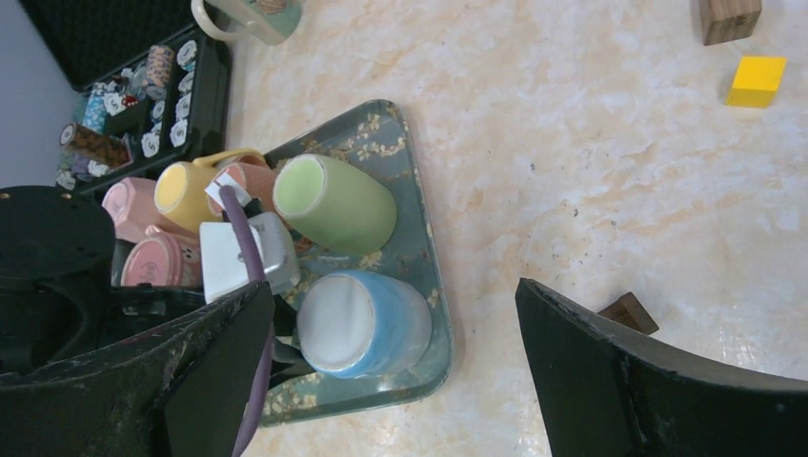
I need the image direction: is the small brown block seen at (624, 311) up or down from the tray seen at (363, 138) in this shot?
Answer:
down
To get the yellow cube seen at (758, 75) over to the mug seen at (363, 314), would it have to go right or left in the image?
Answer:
left
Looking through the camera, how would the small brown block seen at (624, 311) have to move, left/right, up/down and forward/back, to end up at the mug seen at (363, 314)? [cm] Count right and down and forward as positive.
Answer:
(-18.3, 0.5, 1.8)
